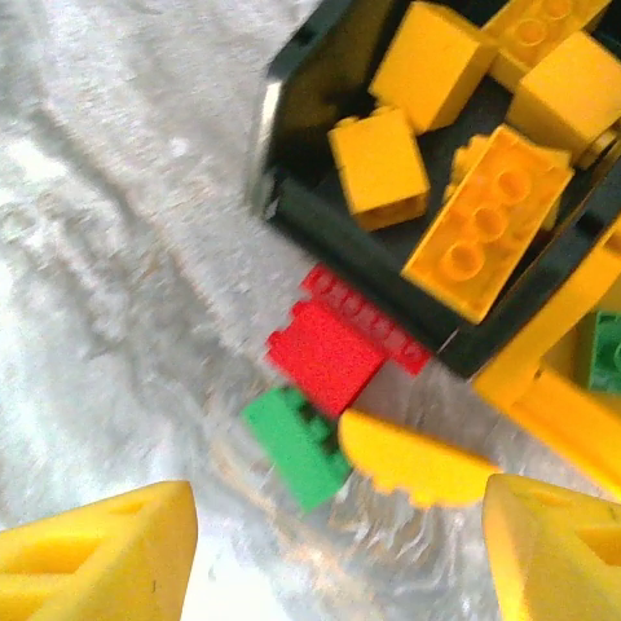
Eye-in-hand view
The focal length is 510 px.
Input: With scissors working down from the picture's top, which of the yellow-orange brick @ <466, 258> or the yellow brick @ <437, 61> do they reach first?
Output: the yellow brick
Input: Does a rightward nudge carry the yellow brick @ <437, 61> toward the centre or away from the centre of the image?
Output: away from the centre
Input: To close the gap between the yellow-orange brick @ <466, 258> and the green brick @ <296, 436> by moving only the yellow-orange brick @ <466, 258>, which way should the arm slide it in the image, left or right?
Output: left
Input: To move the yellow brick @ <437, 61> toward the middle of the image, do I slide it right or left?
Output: left
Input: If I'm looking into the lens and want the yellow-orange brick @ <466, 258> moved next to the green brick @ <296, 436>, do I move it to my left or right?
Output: right
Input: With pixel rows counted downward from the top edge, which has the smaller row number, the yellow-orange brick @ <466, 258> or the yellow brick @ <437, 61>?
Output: the yellow brick
